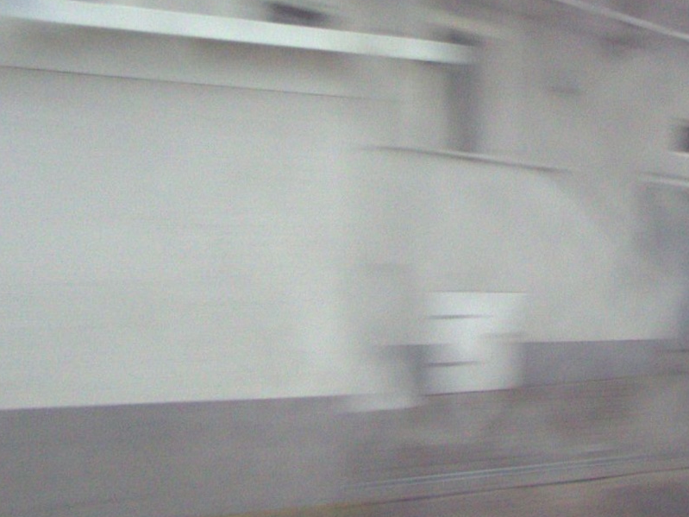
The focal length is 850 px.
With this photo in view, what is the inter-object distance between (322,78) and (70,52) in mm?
1179

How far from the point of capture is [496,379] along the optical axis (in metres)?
7.98

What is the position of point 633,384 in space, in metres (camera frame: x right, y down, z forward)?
(2.82, 1.19, 7.95)

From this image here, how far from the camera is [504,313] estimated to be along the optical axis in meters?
8.13

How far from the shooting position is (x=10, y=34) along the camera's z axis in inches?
166

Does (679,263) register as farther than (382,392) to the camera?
Yes

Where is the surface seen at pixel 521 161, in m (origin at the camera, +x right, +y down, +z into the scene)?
(1.72, -0.90, 8.13)

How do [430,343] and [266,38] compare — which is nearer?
[266,38]

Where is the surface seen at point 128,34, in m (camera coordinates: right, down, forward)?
(-0.98, -1.01, 4.37)

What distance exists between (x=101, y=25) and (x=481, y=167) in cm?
434

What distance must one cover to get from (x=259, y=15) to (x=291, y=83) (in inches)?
14.6

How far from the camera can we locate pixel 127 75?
4374 millimetres

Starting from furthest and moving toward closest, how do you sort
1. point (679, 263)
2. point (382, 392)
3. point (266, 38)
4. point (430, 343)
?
point (679, 263), point (430, 343), point (382, 392), point (266, 38)

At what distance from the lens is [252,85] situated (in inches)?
179

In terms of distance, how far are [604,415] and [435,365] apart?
1.74 meters

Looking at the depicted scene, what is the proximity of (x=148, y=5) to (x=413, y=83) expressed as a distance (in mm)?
4911

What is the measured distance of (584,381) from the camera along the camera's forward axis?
8038 millimetres

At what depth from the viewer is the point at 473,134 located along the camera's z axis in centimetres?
951

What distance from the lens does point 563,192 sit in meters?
8.40

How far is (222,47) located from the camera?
4507mm

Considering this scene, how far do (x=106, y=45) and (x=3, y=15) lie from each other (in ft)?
1.37

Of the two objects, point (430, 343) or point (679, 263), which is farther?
point (679, 263)

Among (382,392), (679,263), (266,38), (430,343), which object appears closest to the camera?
(266,38)
